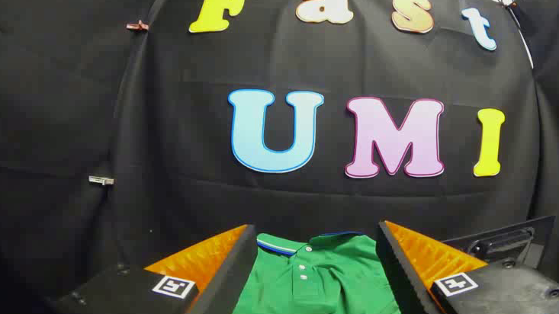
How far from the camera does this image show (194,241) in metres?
0.876

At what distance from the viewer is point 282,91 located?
0.846m

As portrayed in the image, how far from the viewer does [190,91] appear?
2.889ft

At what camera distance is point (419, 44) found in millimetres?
790

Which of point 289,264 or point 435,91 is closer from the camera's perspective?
point 289,264

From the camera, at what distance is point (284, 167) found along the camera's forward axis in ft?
2.754

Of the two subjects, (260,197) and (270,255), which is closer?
(270,255)

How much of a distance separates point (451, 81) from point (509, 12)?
84.8 centimetres

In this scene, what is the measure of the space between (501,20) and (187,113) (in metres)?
1.645

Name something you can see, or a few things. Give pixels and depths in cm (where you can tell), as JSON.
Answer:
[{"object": "cloth wall", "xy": [328, 59], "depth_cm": 83.1}, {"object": "booth wall", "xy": [328, 197], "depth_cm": 82.1}, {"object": "black-and-white square marker", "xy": [173, 286]}]

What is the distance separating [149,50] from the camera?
905 millimetres

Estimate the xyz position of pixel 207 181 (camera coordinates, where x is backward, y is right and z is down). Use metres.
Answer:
(-0.870, -0.260, 0.106)

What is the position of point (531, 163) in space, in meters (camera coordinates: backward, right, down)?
(-0.706, 1.135, 0.101)

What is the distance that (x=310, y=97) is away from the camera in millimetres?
834

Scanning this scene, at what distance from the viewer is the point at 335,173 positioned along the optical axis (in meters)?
0.820

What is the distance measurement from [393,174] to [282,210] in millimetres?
406

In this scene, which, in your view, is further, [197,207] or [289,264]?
[197,207]

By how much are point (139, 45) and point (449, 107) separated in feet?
4.377
